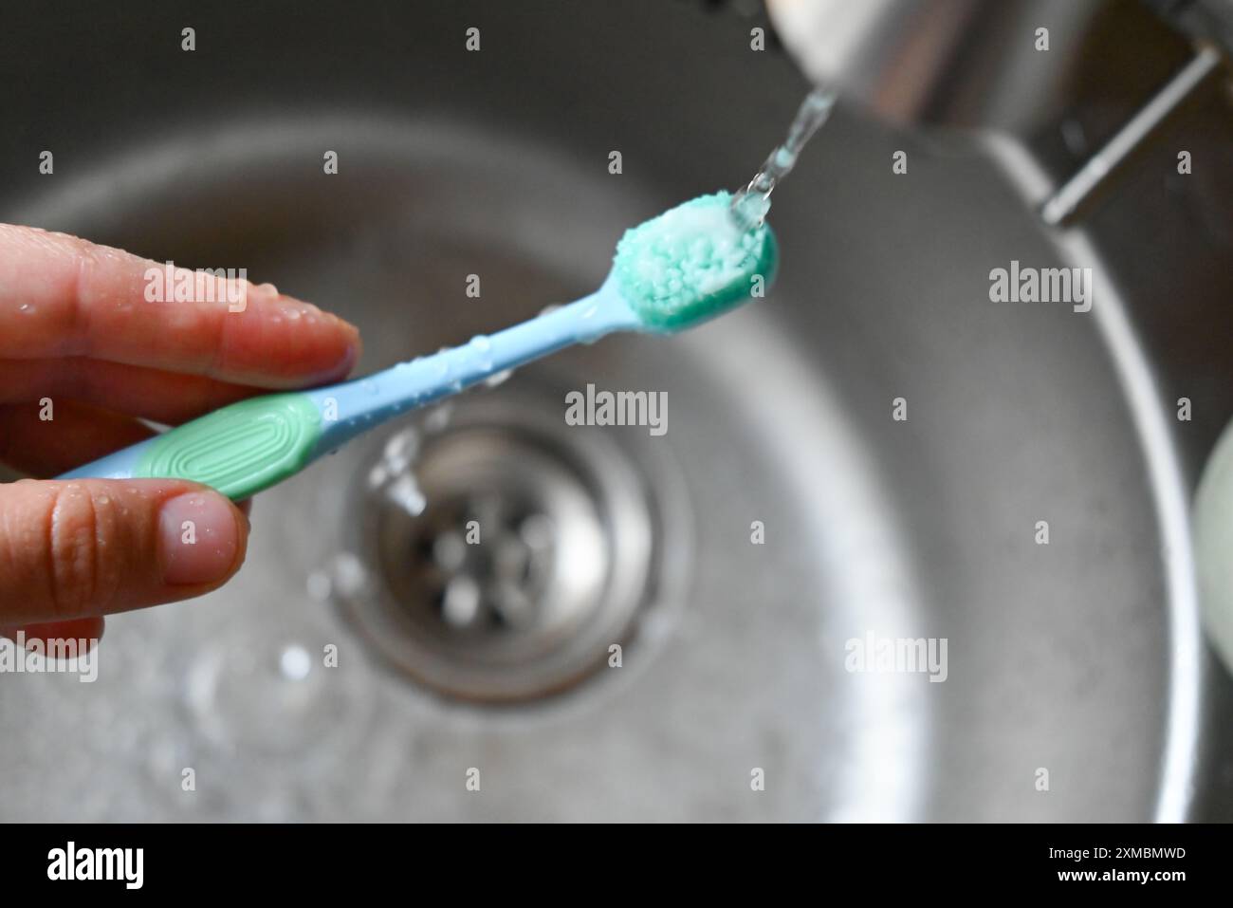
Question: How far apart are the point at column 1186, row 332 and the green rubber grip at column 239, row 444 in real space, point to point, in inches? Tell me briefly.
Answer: approx 7.2 inches

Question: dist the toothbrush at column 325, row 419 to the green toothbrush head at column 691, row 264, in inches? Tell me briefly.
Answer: About 2.6 inches apart.

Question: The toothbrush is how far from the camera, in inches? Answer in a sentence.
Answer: That's 10.9 inches.

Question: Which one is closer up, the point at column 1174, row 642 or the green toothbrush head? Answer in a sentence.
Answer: That would be the green toothbrush head.

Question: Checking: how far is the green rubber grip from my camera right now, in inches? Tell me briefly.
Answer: 10.9 inches, roughly.

